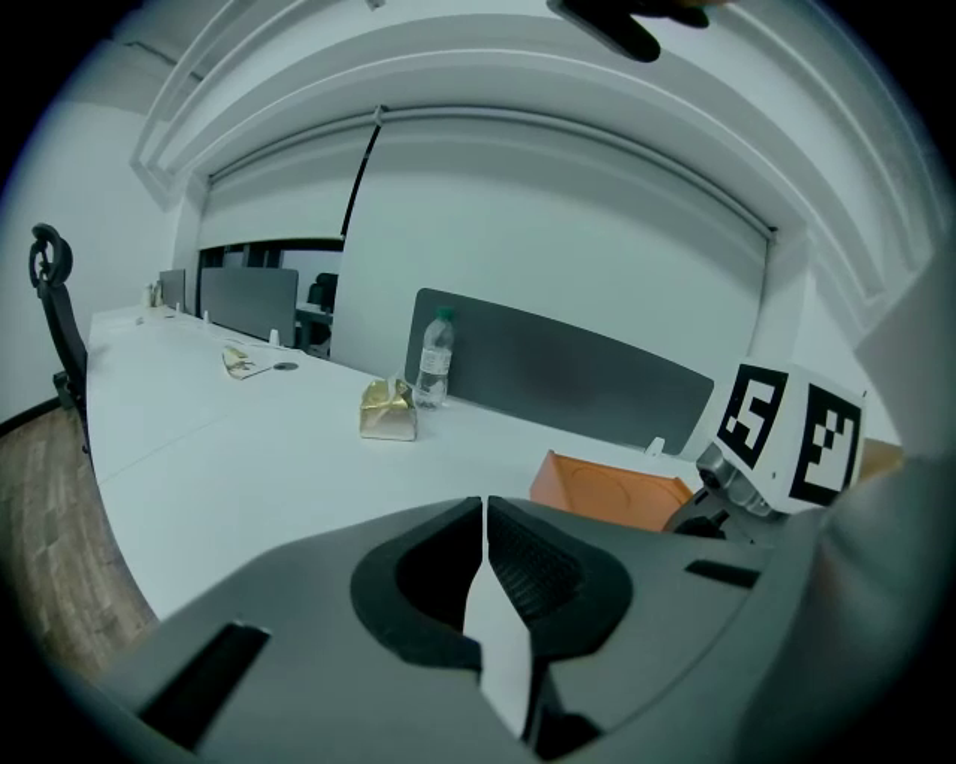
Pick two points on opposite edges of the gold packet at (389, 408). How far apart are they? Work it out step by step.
Real size ~ 8.5 cm
Opposite edges: (360, 408), (414, 408)
Size in pixels = 414 - 360 = 54 px
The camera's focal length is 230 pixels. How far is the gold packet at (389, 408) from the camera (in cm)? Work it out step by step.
Depth = focal length * real size / size in pixels = 230 * 8.5 / 54 = 36.2 cm
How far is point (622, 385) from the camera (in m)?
0.49
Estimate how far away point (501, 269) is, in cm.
69.0
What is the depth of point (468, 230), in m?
0.67
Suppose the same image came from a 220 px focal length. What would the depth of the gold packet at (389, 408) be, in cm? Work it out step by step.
Depth = focal length * real size / size in pixels = 220 * 8.5 / 54 = 34.6 cm
